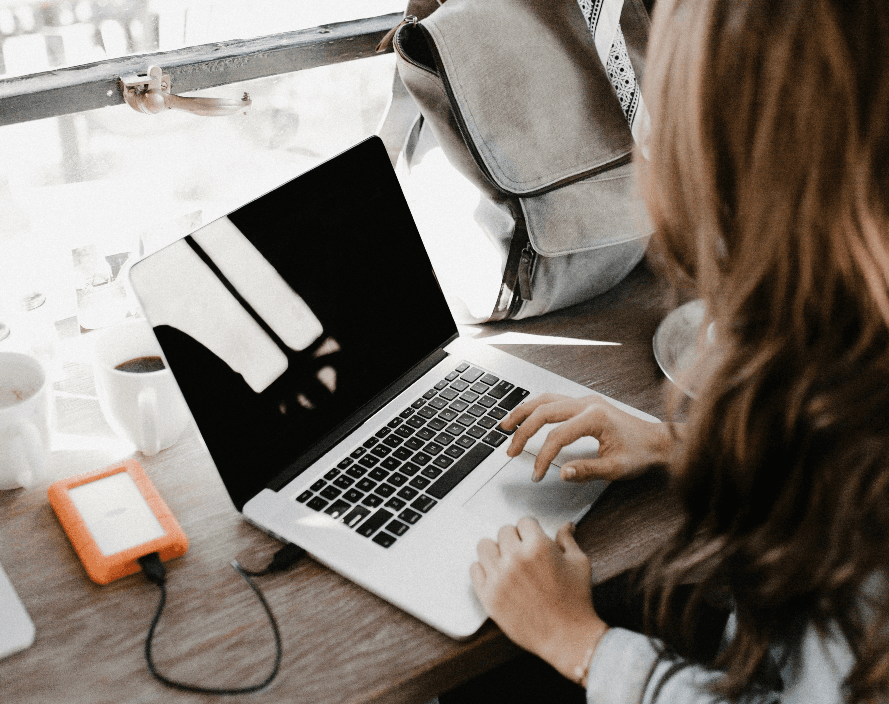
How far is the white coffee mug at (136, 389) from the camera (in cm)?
72.5
